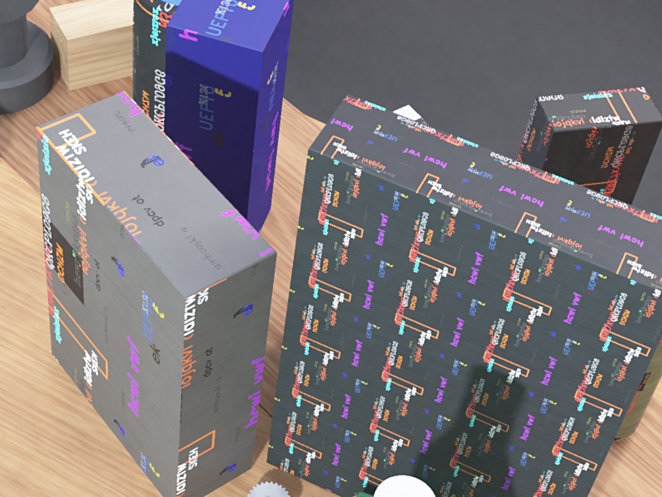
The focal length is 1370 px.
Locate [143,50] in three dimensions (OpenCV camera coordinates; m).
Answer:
(-0.146, -0.154, 1.065)

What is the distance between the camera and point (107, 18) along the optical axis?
112.6 cm

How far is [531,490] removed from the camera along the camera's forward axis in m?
0.814

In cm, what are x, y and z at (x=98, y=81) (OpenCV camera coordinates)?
(-19.6, -14.1, 115.2)

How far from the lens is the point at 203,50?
34.91 inches

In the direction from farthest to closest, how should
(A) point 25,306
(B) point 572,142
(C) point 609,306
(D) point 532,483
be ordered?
1. (A) point 25,306
2. (B) point 572,142
3. (D) point 532,483
4. (C) point 609,306

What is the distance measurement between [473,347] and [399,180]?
0.114 metres

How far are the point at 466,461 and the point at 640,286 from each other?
0.666ft

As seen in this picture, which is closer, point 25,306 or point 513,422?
point 513,422

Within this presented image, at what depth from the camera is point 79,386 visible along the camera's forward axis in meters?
0.942

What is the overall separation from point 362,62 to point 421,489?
6.153ft

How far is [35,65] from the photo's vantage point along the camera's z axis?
110.8cm

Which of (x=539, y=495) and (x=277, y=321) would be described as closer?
(x=539, y=495)

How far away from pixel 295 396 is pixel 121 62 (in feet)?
1.360

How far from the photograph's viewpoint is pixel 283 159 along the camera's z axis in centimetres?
111.7

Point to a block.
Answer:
(93, 41)

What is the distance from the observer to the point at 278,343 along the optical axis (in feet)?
3.247

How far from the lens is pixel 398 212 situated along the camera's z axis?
2.315ft
